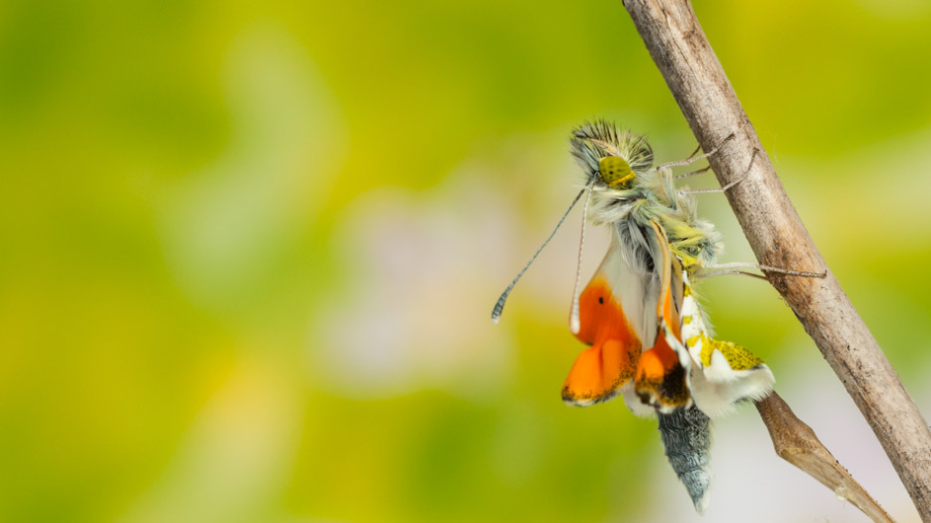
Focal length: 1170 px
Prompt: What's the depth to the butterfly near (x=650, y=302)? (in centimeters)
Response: around 5.4 cm

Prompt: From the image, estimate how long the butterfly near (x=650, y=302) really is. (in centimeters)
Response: around 1.8 cm

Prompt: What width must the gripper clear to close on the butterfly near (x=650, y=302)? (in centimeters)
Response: around 1.2 cm

